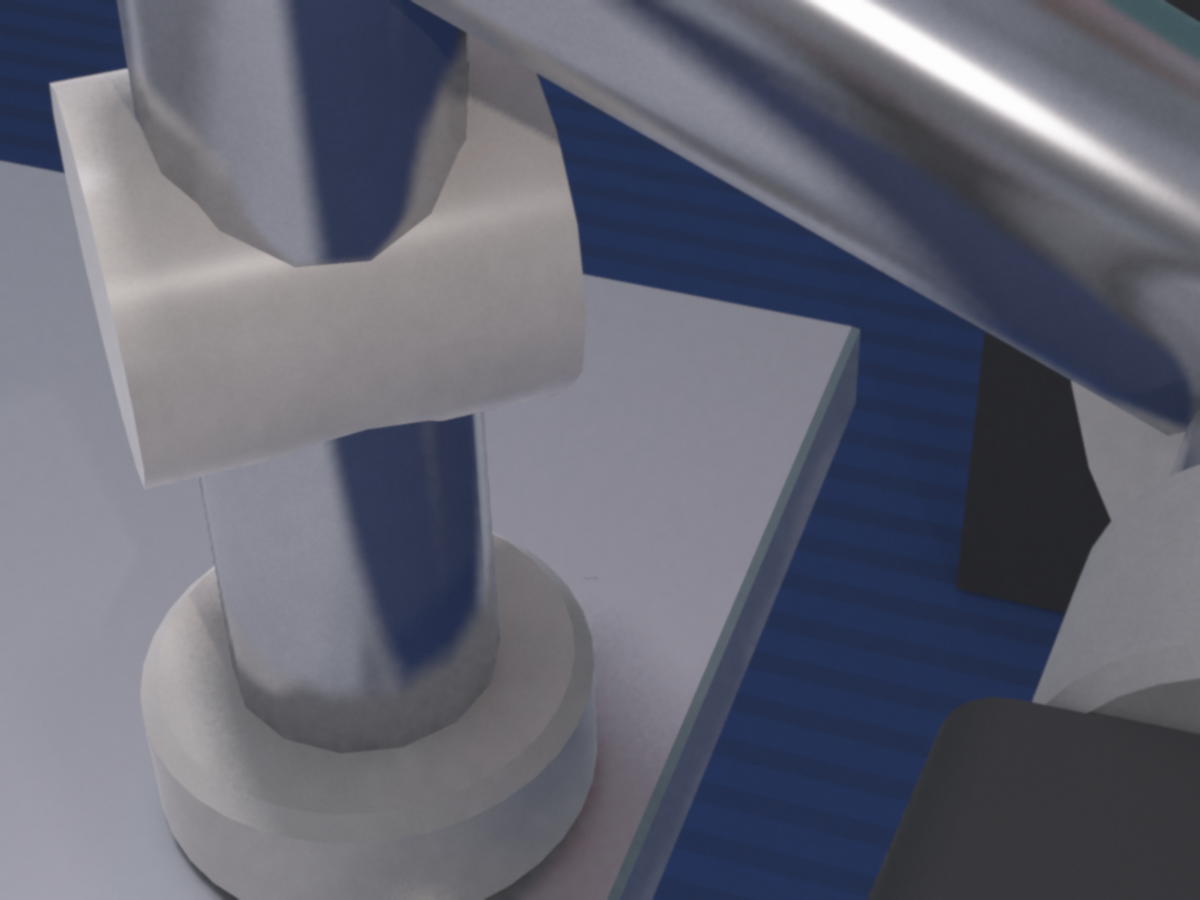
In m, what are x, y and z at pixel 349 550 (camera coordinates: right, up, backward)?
(-0.047, -0.019, -0.436)

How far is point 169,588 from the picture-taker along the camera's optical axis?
1.834 ft

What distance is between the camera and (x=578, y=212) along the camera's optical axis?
1.912 m

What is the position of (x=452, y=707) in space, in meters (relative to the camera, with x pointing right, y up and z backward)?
(-0.030, -0.052, -0.475)

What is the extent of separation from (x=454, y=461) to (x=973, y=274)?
0.130m

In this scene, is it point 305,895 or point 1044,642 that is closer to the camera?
point 305,895

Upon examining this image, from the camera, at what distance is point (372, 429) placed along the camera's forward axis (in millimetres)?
418

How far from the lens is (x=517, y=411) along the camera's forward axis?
0.605m

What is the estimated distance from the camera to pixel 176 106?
1.205ft

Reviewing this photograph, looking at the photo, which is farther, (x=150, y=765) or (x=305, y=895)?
(x=150, y=765)

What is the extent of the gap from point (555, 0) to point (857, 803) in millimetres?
1163

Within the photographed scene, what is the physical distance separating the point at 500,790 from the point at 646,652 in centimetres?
8.1

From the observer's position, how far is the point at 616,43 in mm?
327

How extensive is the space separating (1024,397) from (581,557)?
92.7 centimetres

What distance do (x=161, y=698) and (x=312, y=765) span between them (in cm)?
3.8

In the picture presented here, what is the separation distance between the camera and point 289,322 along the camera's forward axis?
389mm

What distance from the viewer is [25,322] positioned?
637 millimetres

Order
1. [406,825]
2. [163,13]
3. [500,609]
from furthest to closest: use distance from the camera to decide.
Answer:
[500,609] → [406,825] → [163,13]

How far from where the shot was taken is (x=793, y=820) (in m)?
1.432

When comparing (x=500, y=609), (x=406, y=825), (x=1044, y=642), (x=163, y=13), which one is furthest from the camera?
(x=1044, y=642)

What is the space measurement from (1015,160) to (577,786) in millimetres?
209

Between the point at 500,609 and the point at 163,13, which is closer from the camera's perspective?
the point at 163,13

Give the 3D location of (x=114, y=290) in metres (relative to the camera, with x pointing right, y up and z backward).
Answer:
(-0.079, 0.026, -0.380)
